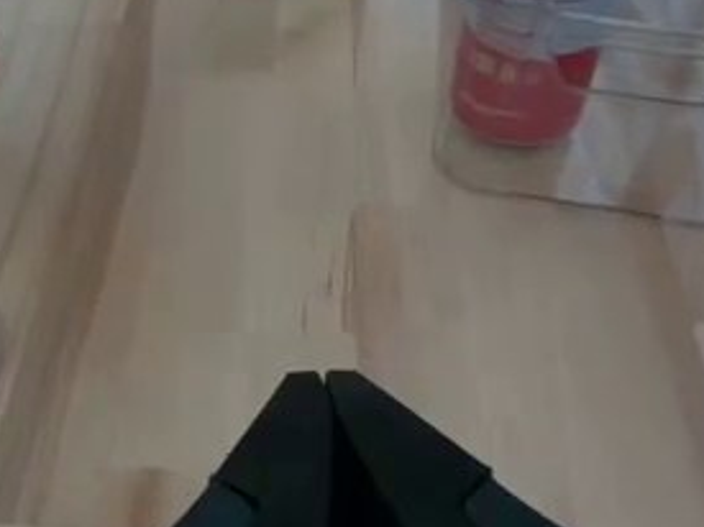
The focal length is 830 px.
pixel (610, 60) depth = 0.352 meters
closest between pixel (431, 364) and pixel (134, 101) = pixel (431, 364)
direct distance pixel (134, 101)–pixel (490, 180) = 0.195 meters
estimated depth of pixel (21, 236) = 0.379 meters
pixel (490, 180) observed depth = 0.409 meters
